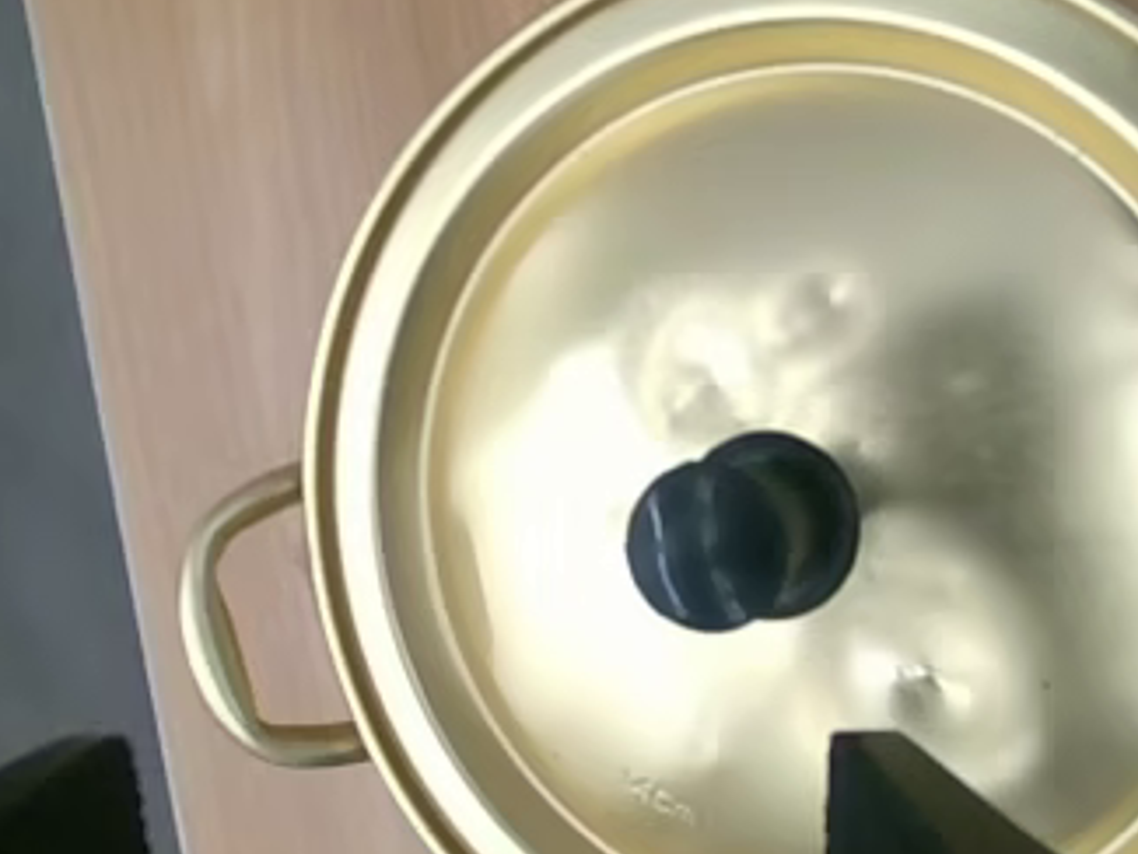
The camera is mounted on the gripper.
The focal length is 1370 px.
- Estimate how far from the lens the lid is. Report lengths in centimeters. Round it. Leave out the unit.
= 20
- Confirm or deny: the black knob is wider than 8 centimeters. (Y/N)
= N
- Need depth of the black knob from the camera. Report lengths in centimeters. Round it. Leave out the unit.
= 18
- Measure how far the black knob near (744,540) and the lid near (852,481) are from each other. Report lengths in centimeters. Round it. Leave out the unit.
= 3
